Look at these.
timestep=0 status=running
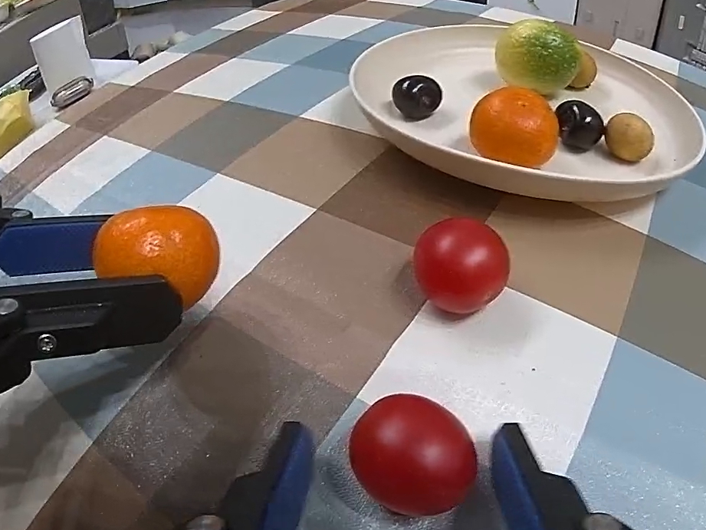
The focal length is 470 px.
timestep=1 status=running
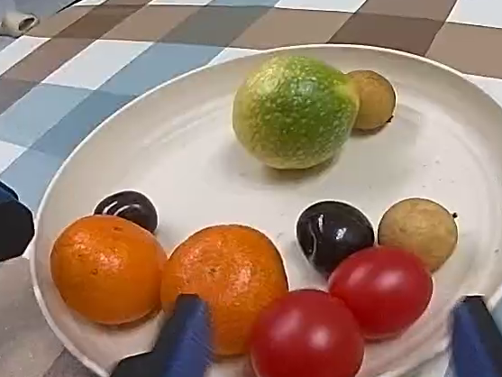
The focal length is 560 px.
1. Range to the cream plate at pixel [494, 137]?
Estimated at 222 millimeters.
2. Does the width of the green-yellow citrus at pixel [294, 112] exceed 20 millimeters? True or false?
True
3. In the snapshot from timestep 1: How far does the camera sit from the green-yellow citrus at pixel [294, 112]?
211 millimeters or so.
